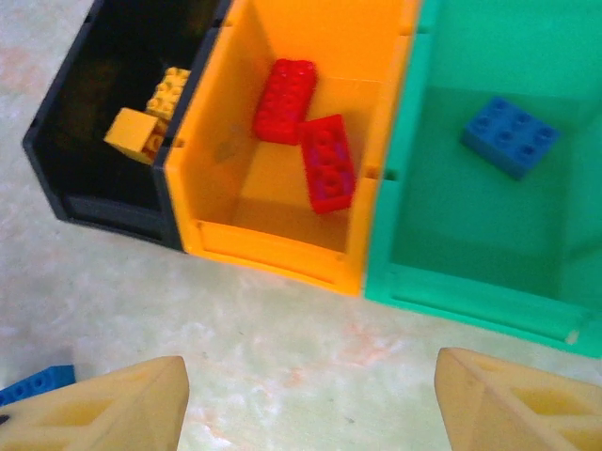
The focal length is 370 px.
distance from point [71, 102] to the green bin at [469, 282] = 0.29 meters
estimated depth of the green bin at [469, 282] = 0.19 meters
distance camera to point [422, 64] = 0.19 meters
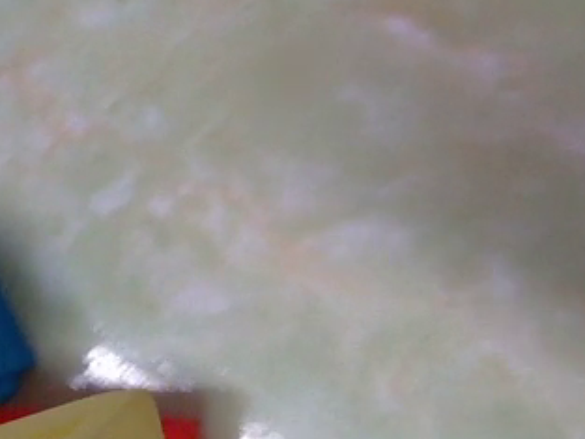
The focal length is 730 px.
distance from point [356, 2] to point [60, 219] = 0.10 meters
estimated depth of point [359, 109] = 0.19 meters
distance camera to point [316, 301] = 0.19 meters
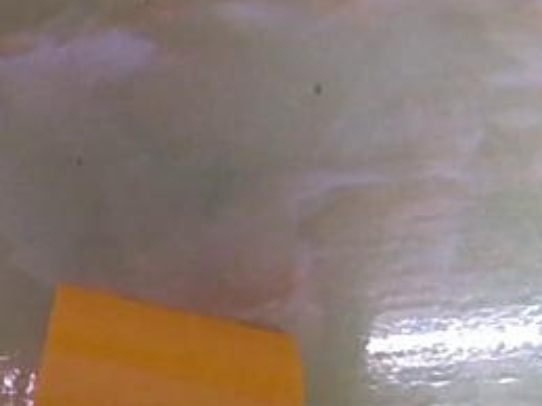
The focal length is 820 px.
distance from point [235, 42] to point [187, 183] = 0.02 meters
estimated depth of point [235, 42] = 0.10 meters
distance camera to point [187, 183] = 0.10 meters
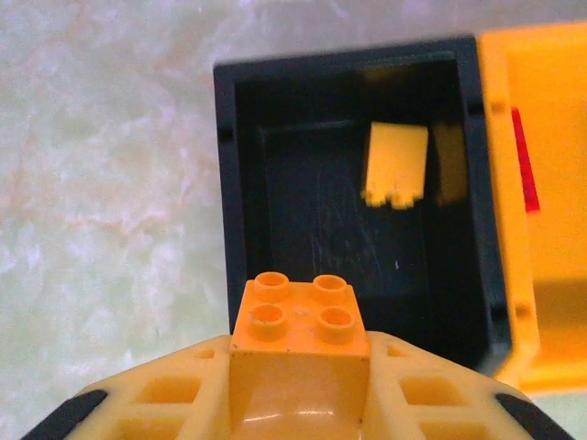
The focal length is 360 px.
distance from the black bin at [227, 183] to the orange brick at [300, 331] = 0.10 meters
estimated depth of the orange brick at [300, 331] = 0.08 meters
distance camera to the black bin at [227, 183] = 0.16 meters
